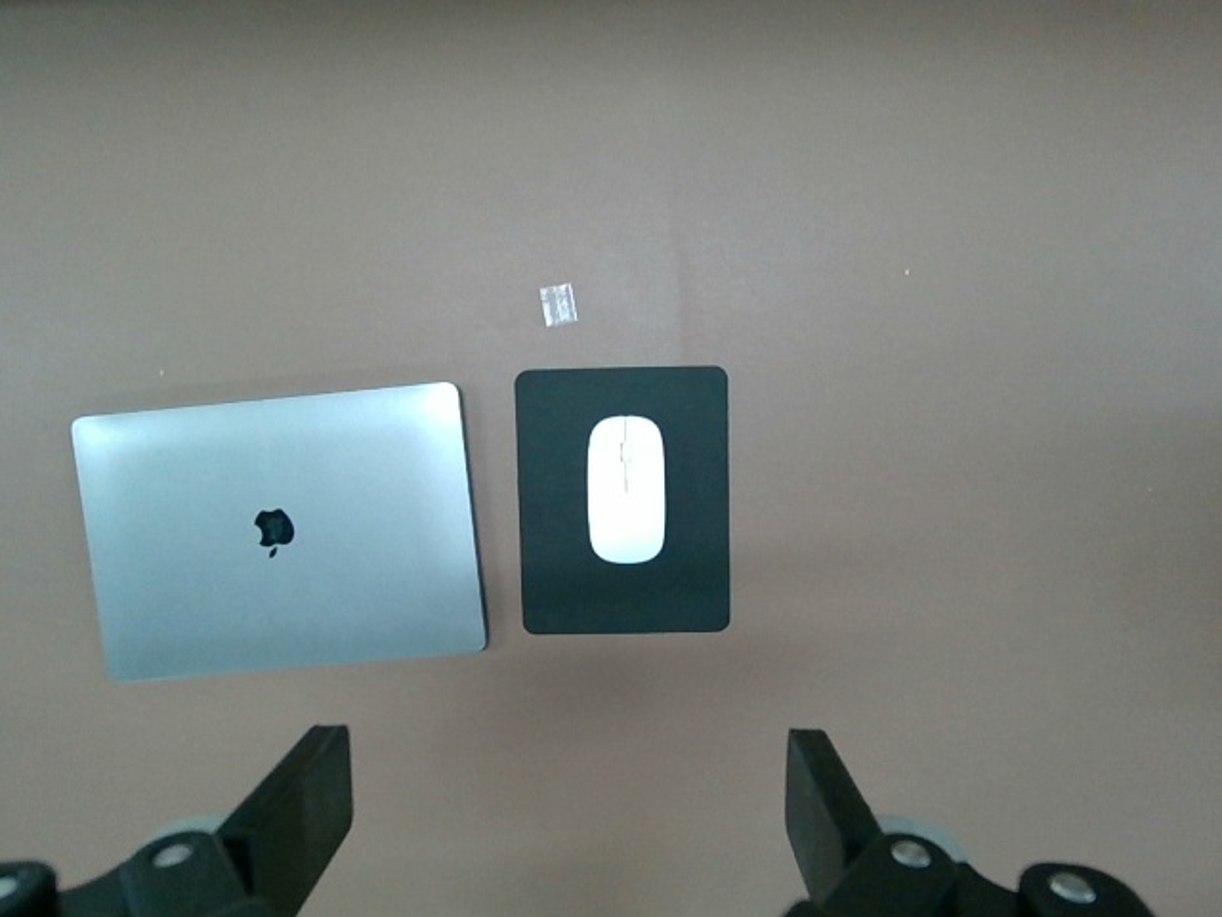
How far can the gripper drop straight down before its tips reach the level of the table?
408 mm
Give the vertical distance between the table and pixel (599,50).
0 mm
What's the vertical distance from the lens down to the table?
565 mm
